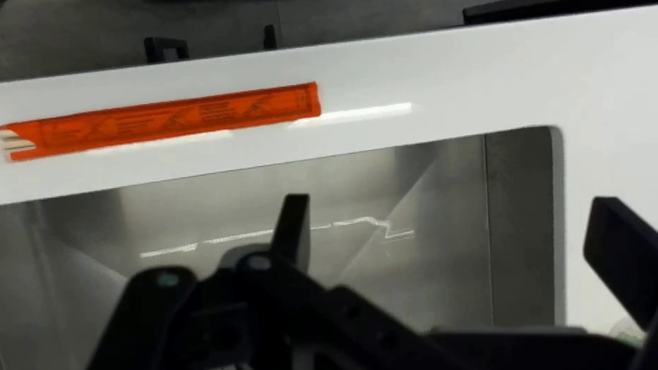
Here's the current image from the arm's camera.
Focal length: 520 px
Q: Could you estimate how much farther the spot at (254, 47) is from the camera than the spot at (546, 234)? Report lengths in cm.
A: 72.8
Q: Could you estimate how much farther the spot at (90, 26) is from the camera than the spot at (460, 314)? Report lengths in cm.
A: 49.1
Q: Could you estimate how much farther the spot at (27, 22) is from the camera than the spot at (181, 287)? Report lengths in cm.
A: 102.3
